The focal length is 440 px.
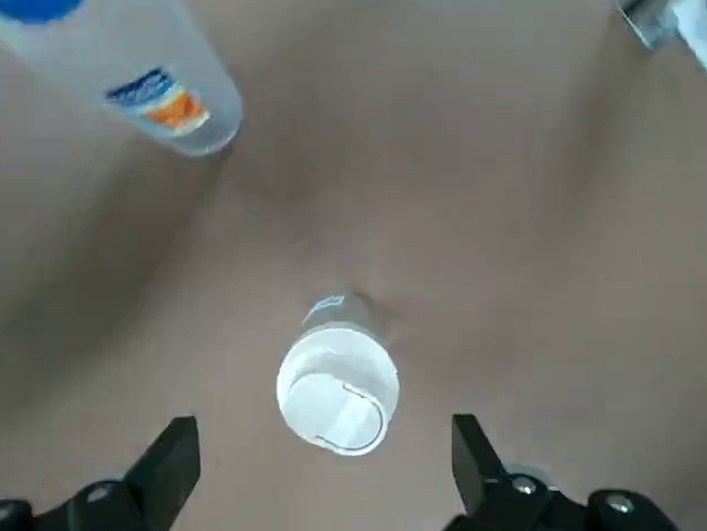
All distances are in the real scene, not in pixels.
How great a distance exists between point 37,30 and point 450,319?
14.65 inches

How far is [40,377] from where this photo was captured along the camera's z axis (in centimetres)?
42.5

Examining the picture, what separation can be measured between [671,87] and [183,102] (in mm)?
454

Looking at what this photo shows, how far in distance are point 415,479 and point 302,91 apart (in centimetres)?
40.0

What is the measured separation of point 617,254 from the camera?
1.426ft

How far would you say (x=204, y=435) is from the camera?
43.2cm

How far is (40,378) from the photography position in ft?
1.396

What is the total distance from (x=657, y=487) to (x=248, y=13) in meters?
0.625

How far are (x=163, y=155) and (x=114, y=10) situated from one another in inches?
8.67

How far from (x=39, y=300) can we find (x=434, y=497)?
437 mm

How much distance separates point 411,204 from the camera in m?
0.428

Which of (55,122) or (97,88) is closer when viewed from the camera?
(97,88)

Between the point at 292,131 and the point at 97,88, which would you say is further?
the point at 292,131

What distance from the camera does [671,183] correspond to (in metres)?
0.433

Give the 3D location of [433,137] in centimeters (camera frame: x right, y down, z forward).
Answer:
(7.8, -12.4, 42.6)

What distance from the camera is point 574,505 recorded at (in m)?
0.099

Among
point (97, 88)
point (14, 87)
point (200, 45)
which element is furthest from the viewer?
point (14, 87)

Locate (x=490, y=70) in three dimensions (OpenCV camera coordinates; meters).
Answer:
(0.133, -0.190, 0.424)

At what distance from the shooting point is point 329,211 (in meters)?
0.426

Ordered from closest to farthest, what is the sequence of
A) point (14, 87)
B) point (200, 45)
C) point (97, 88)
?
point (97, 88) < point (200, 45) < point (14, 87)

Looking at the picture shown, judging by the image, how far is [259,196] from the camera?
424 millimetres

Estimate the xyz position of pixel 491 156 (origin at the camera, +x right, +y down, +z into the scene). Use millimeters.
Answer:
(135, -106, 428)

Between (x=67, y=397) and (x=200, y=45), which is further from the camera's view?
(x=67, y=397)
